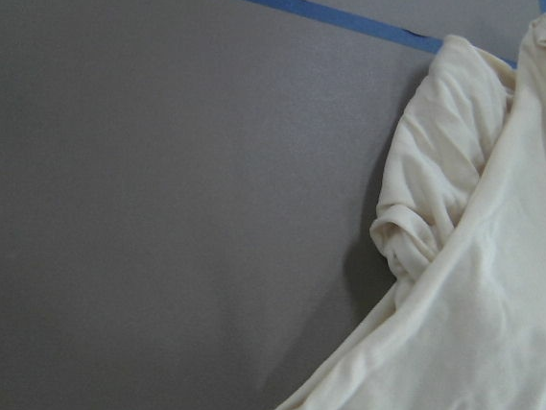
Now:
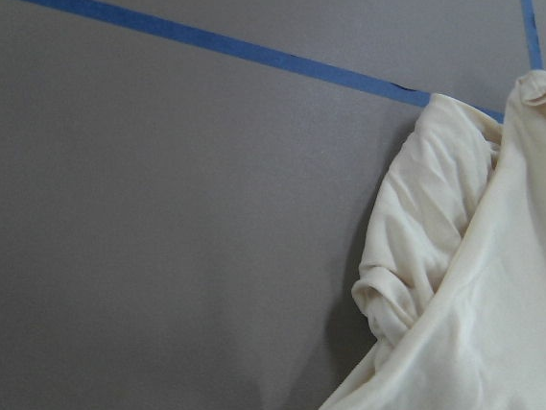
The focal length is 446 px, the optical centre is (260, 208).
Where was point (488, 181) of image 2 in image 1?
[504, 123]
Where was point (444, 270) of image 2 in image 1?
[463, 206]
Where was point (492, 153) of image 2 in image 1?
[507, 96]
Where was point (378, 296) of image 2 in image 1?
[398, 232]
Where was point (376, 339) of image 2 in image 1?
[395, 278]
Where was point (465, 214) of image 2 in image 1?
[482, 154]
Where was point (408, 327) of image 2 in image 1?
[429, 261]
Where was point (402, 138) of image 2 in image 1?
[416, 83]
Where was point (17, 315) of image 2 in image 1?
[37, 251]
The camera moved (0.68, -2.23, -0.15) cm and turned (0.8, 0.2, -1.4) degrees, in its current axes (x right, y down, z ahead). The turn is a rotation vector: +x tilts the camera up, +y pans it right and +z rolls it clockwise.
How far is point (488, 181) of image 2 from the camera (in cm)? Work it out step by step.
In image 1: (504, 123)
Lens distortion: small
Without the rotation = (504, 123) rotated by (-0.8, -0.2, 1.4) degrees = (503, 136)
Parallax in y = 136 - 181 = -45 px
Pixels from centre = 136 - 208 = -72 px
Depth = (focal length * move down - pixels from centre * move ahead) / parallax = (446 * (-2.23) - (-72) * (-0.15)) / (-45) = (-994.58 - 10.8) / (-45) = -1005.38 / (-45) = 22.3 cm
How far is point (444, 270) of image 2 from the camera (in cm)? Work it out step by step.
In image 1: (463, 206)
Lens distortion: small
Without the rotation = (463, 206) rotated by (-0.8, -0.2, 1.4) degrees = (461, 217)
Parallax in y = 217 - 270 = -53 px
Pixels from centre = 217 - 208 = 9 px
Depth = (focal length * move down - pixels from centre * move ahead) / parallax = (446 * (-2.23) - 9 * (-0.15)) / (-53) = (-994.58 - (-1.35)) / (-53) = -993.23 / (-53) = 18.7 cm
